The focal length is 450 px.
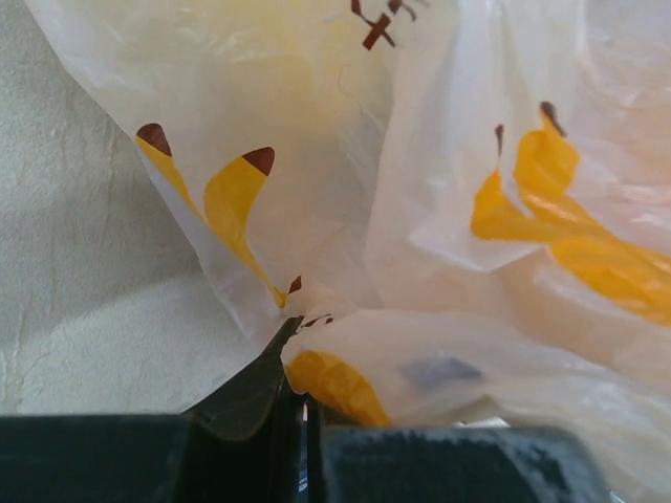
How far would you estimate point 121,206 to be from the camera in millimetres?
148

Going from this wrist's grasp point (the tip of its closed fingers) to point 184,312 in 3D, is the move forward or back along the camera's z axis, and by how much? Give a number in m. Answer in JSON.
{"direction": "forward", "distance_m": 0.029}

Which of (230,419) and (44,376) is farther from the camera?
(44,376)

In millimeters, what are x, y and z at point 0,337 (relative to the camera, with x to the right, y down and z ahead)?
(-106, 27, 140)

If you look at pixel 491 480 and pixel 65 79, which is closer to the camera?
pixel 491 480

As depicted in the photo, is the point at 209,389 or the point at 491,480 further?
the point at 209,389

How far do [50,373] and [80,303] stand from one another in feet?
0.09

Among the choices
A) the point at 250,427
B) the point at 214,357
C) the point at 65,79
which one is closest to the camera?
the point at 250,427

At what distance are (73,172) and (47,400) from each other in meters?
0.08

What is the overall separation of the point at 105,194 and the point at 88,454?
129 mm

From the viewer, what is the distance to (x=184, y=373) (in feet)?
0.61

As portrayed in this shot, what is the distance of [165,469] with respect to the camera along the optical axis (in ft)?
0.11

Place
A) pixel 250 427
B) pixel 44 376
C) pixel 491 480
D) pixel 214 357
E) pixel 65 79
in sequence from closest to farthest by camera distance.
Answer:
pixel 491 480, pixel 250 427, pixel 65 79, pixel 44 376, pixel 214 357

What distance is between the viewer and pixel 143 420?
0.111 ft

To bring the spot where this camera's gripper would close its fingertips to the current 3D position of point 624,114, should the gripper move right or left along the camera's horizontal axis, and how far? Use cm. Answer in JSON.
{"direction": "right", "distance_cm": 15.5}

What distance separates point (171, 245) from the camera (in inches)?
6.41

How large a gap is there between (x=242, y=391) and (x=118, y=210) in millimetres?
90

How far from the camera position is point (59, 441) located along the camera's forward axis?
0.106 feet

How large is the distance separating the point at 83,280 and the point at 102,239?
15mm

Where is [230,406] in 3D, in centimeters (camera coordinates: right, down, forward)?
(-1.9, 2.7, 7.9)

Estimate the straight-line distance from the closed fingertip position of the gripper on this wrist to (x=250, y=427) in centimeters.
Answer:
8.0

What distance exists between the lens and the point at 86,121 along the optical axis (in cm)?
13.2

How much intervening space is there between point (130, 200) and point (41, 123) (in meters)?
0.03

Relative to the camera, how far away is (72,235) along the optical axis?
14.2 centimetres

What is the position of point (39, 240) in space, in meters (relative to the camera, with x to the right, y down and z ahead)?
(-0.091, -0.003, 0.137)

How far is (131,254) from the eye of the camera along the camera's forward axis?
0.15 meters

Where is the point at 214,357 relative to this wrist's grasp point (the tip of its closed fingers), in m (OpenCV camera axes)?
(-0.043, 0.020, 0.045)
